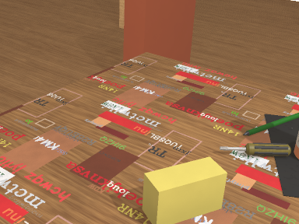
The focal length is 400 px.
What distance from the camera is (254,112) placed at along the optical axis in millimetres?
680

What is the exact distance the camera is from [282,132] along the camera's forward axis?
0.62 m

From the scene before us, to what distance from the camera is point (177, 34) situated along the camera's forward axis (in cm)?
230.8

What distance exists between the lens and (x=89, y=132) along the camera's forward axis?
59.5 cm

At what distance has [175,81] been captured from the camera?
783mm

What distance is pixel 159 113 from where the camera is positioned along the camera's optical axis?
0.66 m

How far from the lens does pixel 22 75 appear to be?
2.37 metres

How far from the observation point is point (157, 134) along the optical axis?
0.60m

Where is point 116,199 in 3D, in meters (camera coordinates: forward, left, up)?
(0.464, 0.038, -0.101)

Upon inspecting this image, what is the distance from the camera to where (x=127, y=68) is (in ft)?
2.73

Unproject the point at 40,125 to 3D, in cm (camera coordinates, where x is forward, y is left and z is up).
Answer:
(60.3, 16.5, -2.1)
